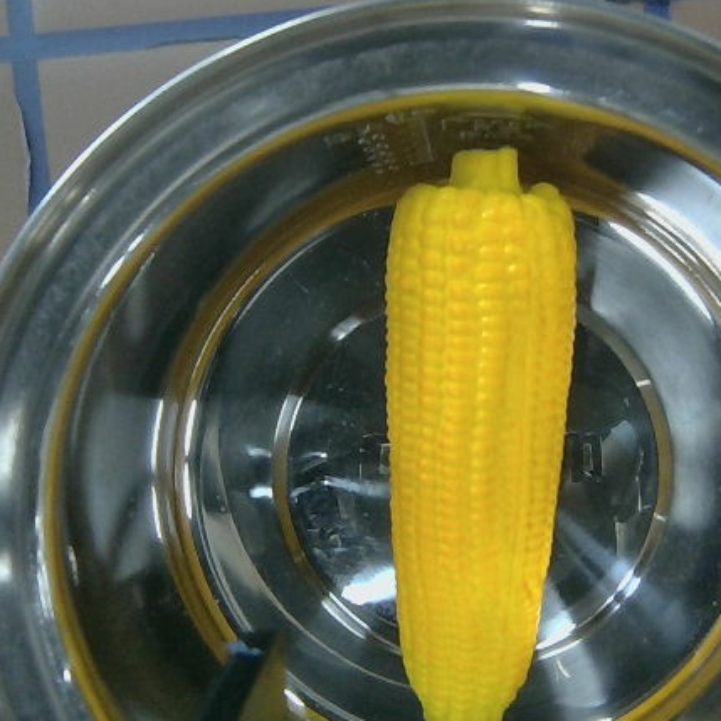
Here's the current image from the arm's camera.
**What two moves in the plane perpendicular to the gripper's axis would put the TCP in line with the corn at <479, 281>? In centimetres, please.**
left 0.7 / up 7.4

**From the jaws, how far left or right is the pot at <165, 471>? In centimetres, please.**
left 11.2

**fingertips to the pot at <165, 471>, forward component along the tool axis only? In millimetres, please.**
104

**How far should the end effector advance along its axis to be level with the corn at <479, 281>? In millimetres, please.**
55

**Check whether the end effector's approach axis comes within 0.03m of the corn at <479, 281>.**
No.

